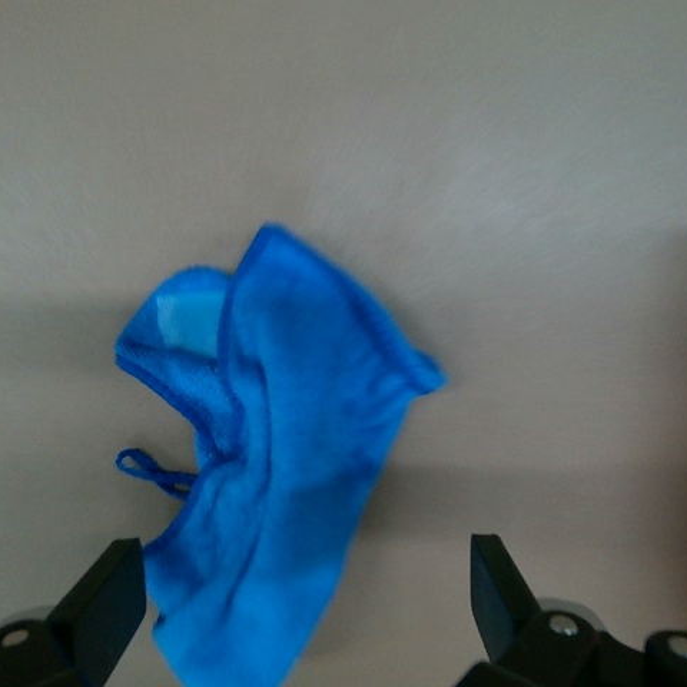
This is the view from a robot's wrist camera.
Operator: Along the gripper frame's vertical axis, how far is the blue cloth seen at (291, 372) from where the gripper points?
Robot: up by 4 cm
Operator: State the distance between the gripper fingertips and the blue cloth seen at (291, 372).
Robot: around 7 cm
